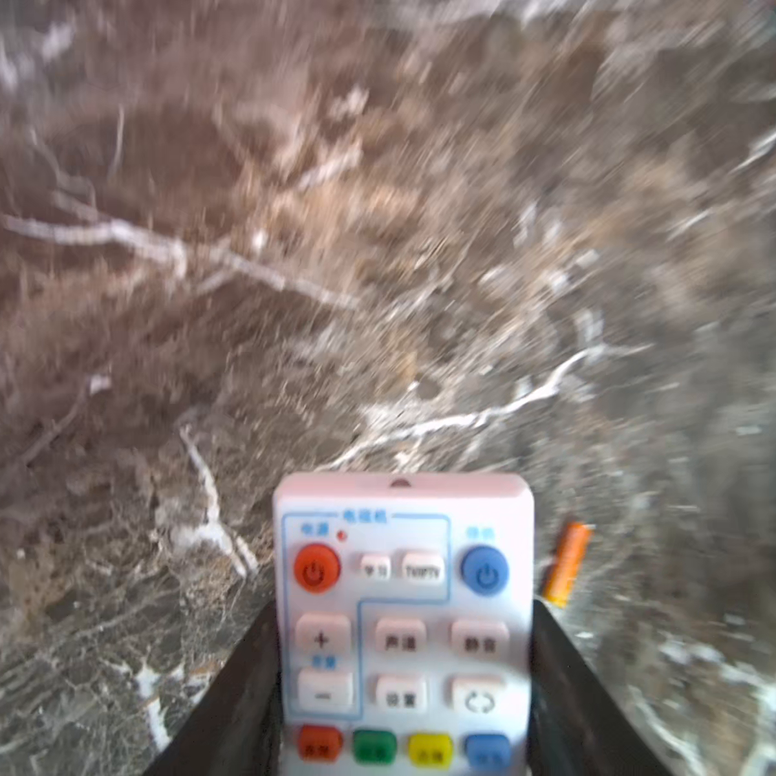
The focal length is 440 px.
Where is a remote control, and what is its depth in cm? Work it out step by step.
Pixel: (405, 537)
Endpoints: (277, 624), (532, 624)
Size in the image = 532 − 277 = 255 px
Real size ≈ 4.6 cm
Distance = focal length × real size ÷ size in the image = 440 × 4.6 ÷ 255 = 7.9 cm
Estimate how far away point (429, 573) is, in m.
0.076
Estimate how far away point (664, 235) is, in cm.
31.7
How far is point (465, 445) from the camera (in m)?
0.241
